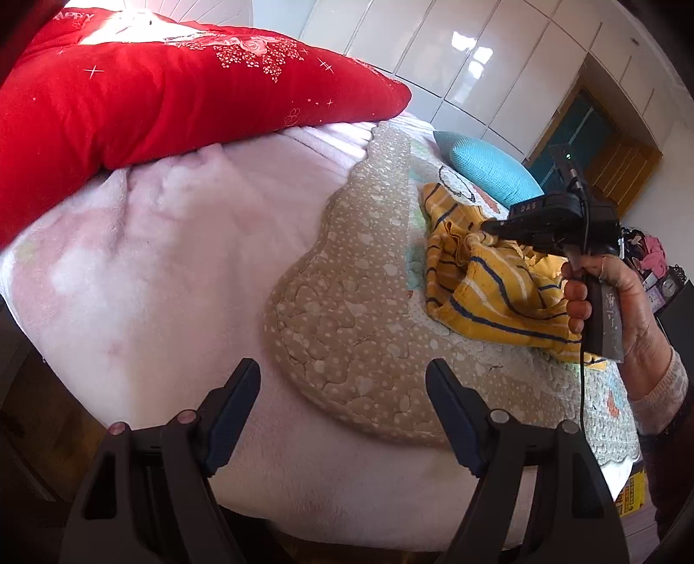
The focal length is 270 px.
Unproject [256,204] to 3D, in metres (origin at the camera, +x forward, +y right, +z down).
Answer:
(0.239, -0.083, -0.083)

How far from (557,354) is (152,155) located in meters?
0.534

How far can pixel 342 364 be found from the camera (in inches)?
6.17

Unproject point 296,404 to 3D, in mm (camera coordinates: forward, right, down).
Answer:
(135, -25, 63)

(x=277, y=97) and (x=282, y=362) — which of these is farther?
(x=277, y=97)

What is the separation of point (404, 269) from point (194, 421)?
0.223 meters

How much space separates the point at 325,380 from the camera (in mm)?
145

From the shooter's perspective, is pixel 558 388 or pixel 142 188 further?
pixel 558 388

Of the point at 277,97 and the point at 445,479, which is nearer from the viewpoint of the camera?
the point at 445,479

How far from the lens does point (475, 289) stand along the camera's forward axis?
21.5 centimetres

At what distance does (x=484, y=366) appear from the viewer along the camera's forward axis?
0.695 ft

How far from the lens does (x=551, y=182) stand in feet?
7.671

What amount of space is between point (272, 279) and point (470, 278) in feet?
0.544

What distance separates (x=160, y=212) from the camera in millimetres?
193

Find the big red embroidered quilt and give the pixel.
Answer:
(152, 87)

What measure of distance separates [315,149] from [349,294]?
301 mm

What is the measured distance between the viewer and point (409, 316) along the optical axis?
0.705 ft

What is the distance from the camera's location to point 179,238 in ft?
0.597

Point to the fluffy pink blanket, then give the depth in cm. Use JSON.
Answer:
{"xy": [152, 260], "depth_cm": 15.5}
